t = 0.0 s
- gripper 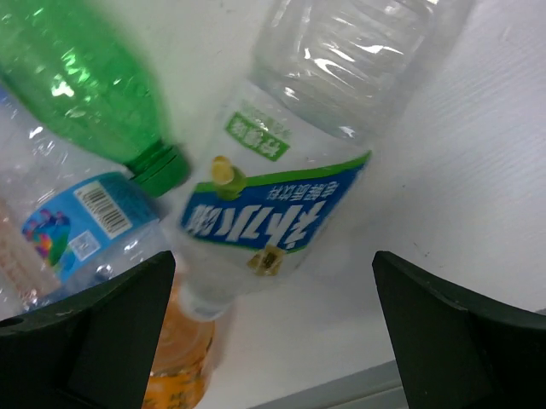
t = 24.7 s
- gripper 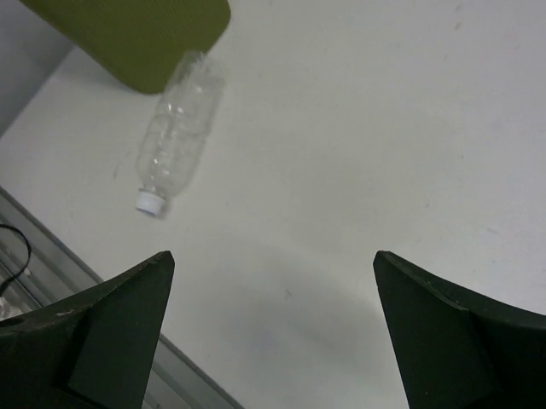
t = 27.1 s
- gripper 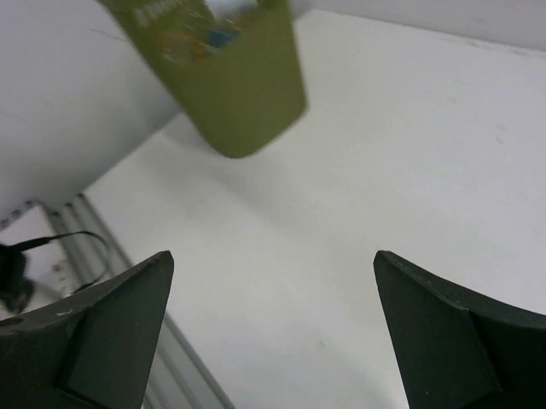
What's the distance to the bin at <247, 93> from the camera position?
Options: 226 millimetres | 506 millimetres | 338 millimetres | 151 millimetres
506 millimetres
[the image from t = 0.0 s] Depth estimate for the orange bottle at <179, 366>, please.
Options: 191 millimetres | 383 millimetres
191 millimetres
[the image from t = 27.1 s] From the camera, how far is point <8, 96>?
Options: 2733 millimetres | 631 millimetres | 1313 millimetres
631 millimetres
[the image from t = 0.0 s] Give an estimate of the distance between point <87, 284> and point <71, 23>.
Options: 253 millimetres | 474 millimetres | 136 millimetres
136 millimetres
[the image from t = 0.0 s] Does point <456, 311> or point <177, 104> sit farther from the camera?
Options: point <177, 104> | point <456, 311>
point <177, 104>
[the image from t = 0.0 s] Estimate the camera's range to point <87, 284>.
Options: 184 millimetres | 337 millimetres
184 millimetres
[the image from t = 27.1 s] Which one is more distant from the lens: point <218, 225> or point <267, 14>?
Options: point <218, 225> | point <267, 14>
point <218, 225>
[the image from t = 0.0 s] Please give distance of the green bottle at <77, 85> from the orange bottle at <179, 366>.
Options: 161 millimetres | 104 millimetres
161 millimetres
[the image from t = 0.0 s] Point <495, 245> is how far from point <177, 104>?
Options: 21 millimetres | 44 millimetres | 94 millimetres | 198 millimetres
198 millimetres
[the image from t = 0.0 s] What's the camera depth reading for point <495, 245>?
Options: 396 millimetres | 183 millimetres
183 millimetres
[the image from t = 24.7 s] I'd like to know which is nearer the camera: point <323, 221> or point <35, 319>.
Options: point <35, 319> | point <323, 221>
point <35, 319>
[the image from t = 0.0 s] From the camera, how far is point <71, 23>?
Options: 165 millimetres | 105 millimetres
165 millimetres
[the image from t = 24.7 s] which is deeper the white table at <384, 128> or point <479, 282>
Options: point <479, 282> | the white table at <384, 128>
the white table at <384, 128>
